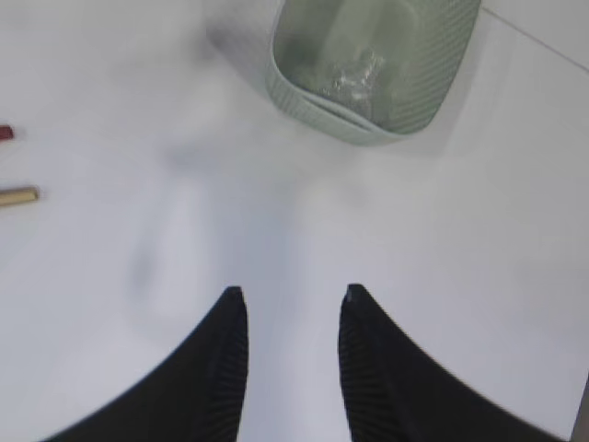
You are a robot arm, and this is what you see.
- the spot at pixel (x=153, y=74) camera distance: 41 cm
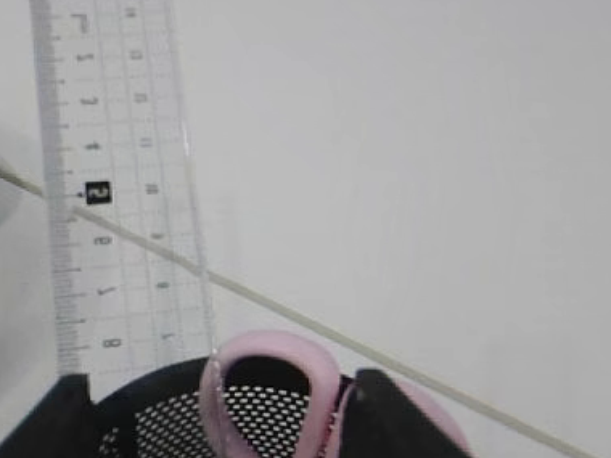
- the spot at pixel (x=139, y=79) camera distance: 16 cm
